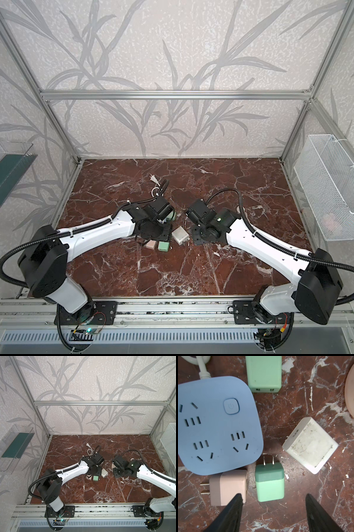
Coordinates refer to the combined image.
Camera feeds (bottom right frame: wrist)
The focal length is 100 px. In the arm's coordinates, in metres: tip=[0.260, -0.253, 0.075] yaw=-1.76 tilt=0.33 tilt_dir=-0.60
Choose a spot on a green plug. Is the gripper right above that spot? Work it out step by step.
Green plug: at (269, 482)
Spot straight below the gripper: (269, 477)
Error right in the picture ≈ -0.001 m
Error up in the picture ≈ -0.007 m
Picture right, in the arm's axes = (cos(yaw), sin(yaw)) = (cos(-1.76), sin(-1.76)) = (-0.188, -0.982)
Picture up, in the arm's axes = (-sin(yaw), cos(yaw)) = (0.982, -0.188)
Move = error right × picture right + error up × picture up = -0.001 × (-0.188, -0.982) + (-0.007) × (0.982, -0.188) = (-0.007, 0.002) m
Goal = tip + move = (0.260, -0.253) + (-0.007, 0.002) = (0.253, -0.251) m
Length of the move = √((-0.007)² + 0.002²) = 0.007 m
Lined up (within 0.02 m)? 0.007 < 0.02, so yes
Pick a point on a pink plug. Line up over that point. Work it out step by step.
Pink plug: at (229, 487)
Spot straight below the gripper: (269, 477)
Error right in the picture ≈ -0.054 m
Error up in the picture ≈ -0.009 m
Picture right, in the arm's axes = (cos(yaw), sin(yaw)) = (cos(-1.76), sin(-1.76)) = (-0.188, -0.982)
Picture up, in the arm's axes = (-sin(yaw), cos(yaw)) = (0.982, -0.188)
Move = error right × picture right + error up × picture up = -0.054 × (-0.188, -0.982) + (-0.009) × (0.982, -0.188) = (0.001, 0.055) m
Goal = tip + move = (0.260, -0.253) + (0.001, 0.055) = (0.261, -0.198) m
Length of the move = √(0.001² + 0.055²) = 0.055 m
Lined up to begin with (within 0.02 m)? 0.055 ≥ 0.02, so no
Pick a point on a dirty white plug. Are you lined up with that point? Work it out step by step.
Dirty white plug: at (310, 444)
Spot straight below the gripper: (269, 477)
Error right in the picture ≈ 0.053 m
Error up in the picture ≈ 0.043 m
Picture right, in the arm's axes = (cos(yaw), sin(yaw)) = (cos(-1.76), sin(-1.76)) = (-0.188, -0.982)
Picture up, in the arm's axes = (-sin(yaw), cos(yaw)) = (0.982, -0.188)
Move = error right × picture right + error up × picture up = 0.053 × (-0.188, -0.982) + 0.043 × (0.982, -0.188) = (0.032, -0.060) m
Goal = tip + move = (0.260, -0.253) + (0.032, -0.060) = (0.292, -0.313) m
Length of the move = √(0.032² + (-0.060)²) = 0.068 m
Lined up (within 0.02 m)? 0.068 ≥ 0.02, so no
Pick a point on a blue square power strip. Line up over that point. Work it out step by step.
Blue square power strip: at (211, 424)
Spot straight below the gripper: (269, 477)
Error right in the picture ≈ -0.066 m
Error up in the picture ≈ 0.067 m
Picture right, in the arm's axes = (cos(yaw), sin(yaw)) = (cos(-1.76), sin(-1.76)) = (-0.188, -0.982)
Picture up, in the arm's axes = (-sin(yaw), cos(yaw)) = (0.982, -0.188)
Move = error right × picture right + error up × picture up = -0.066 × (-0.188, -0.982) + 0.067 × (0.982, -0.188) = (0.078, 0.052) m
Goal = tip + move = (0.260, -0.253) + (0.078, 0.052) = (0.338, -0.201) m
Length of the move = √(0.078² + 0.052²) = 0.094 m
Lined up to begin with (within 0.02 m)? 0.094 ≥ 0.02, so no
